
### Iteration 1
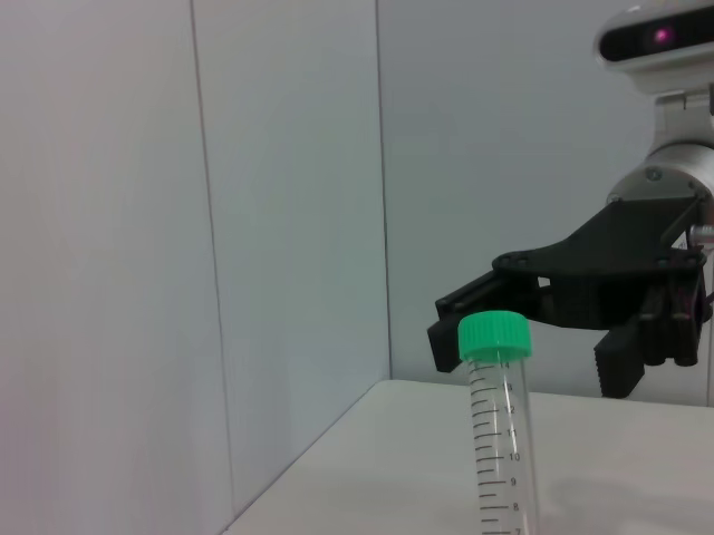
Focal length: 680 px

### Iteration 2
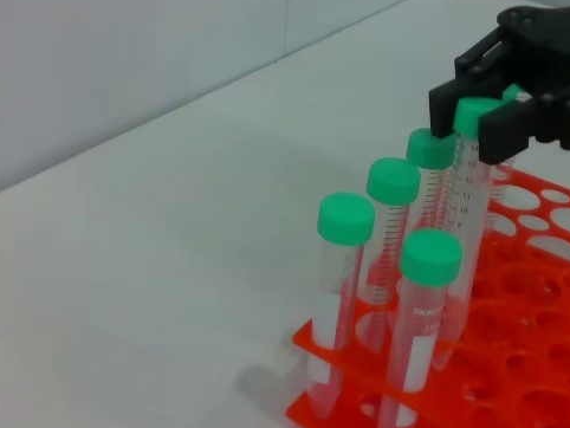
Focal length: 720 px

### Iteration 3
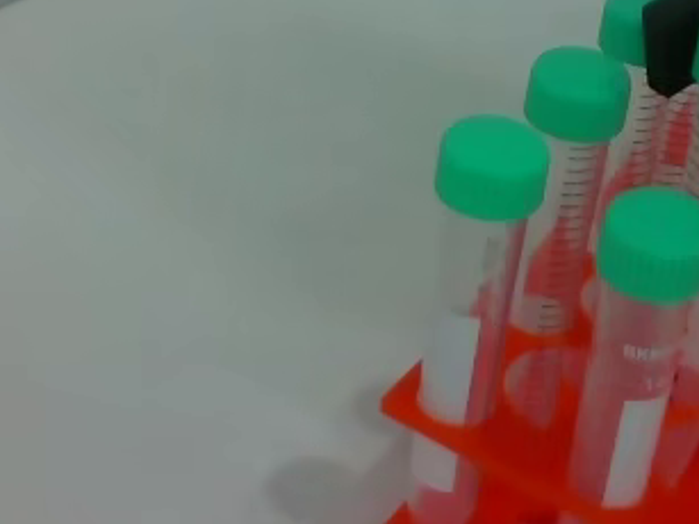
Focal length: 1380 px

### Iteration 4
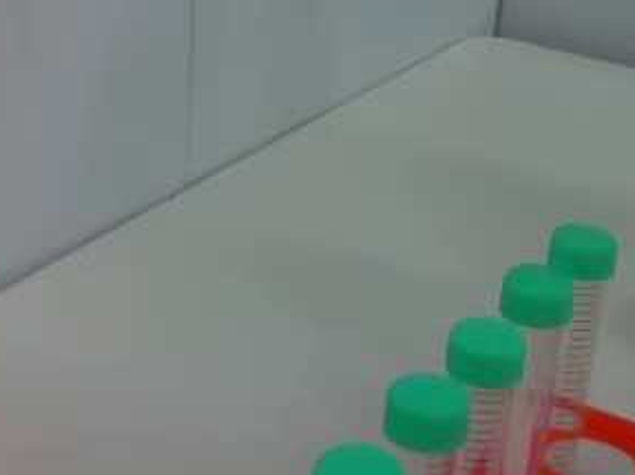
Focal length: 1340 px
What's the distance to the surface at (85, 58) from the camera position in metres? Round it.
0.61
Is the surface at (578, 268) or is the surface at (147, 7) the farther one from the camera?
surface at (147, 7)
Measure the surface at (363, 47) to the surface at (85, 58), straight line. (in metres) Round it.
0.27
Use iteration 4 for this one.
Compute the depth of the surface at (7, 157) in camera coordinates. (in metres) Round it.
0.58
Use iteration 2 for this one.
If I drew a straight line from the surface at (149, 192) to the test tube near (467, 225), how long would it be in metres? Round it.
0.24
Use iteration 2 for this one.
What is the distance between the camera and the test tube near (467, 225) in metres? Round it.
0.30
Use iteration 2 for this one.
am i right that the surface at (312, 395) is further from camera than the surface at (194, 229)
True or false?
false
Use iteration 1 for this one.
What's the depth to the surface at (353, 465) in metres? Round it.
0.68
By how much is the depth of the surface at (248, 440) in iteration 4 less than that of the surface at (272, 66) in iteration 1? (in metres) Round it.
0.12
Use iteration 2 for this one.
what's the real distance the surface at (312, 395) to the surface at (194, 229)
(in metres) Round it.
0.16
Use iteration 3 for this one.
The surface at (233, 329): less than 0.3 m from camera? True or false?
false
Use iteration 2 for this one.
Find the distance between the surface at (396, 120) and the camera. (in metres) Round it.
0.59
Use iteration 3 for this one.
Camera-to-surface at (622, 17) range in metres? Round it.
0.30
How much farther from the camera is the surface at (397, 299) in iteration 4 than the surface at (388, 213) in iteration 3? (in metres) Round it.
0.19
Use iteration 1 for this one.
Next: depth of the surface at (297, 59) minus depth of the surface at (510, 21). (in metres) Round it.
-0.13
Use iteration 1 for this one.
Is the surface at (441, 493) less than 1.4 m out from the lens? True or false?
true
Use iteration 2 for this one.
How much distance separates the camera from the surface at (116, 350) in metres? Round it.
0.35
